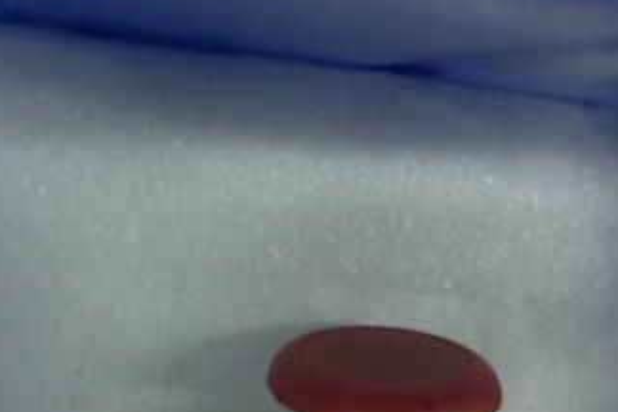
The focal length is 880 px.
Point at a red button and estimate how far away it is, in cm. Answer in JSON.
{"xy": [380, 391], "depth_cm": 14.0}
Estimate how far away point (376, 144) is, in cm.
16.5
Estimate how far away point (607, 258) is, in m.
0.173
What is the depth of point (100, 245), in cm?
16.2
